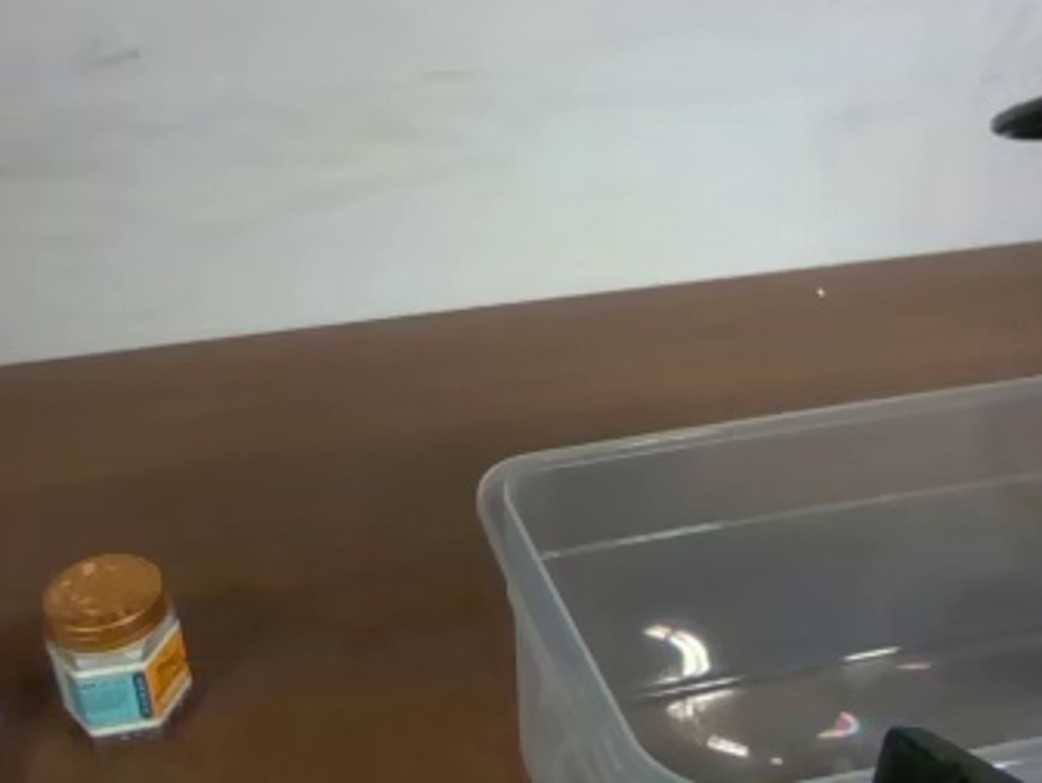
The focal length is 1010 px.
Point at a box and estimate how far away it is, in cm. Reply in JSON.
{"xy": [808, 580], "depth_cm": 32.2}
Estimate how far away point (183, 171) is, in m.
0.577
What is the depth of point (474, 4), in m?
0.562
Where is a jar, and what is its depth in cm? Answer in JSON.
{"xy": [115, 642], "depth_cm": 31.7}
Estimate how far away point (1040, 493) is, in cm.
32.1
